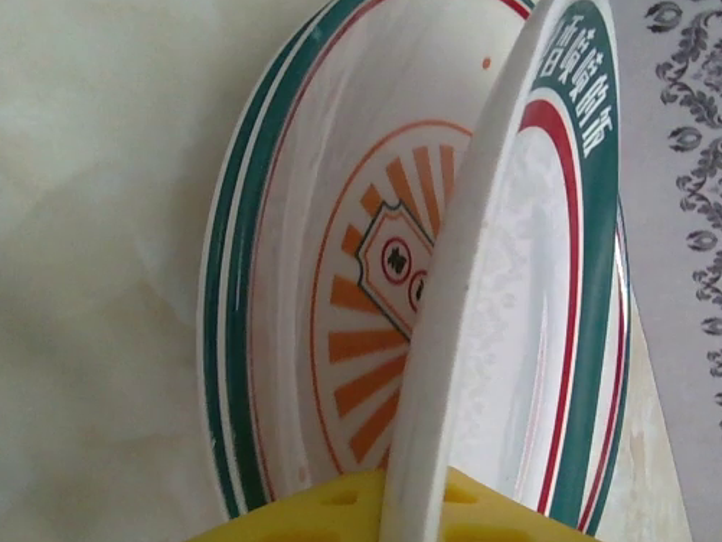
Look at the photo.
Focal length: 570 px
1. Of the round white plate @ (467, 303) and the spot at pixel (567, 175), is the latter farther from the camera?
Yes.
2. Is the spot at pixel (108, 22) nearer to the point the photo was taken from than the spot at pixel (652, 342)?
Yes.
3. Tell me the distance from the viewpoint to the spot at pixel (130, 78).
11.5 centimeters.
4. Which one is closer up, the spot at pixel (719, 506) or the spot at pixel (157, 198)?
The spot at pixel (157, 198).
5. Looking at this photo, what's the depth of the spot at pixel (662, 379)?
36.3 centimeters.
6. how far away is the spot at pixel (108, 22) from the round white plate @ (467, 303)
9.4 centimeters.
